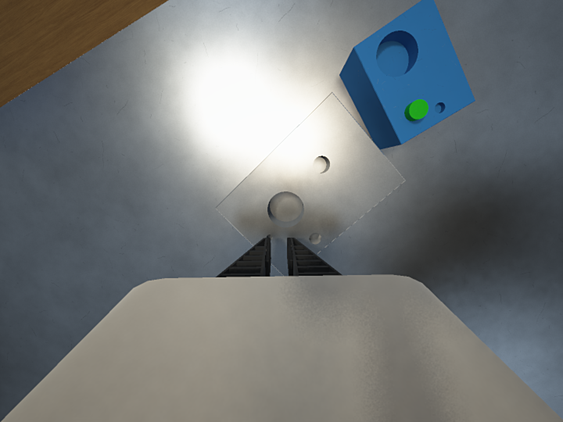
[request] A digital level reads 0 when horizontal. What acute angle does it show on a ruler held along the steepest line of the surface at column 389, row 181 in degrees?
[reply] 0°.
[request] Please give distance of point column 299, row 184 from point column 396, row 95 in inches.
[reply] 4 inches.
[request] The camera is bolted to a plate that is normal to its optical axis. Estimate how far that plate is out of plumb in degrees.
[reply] 78°.
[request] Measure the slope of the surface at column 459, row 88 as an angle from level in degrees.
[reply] 0°.
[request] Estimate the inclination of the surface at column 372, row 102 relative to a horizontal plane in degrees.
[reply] 90°.
